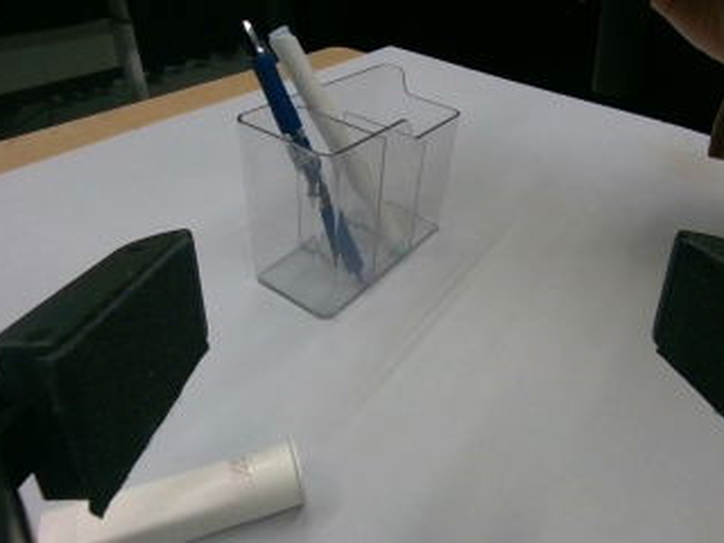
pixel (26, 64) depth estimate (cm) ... 151
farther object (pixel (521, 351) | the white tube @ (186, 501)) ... pixel (521, 351)
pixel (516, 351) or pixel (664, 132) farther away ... pixel (664, 132)
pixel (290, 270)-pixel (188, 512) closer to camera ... pixel (188, 512)
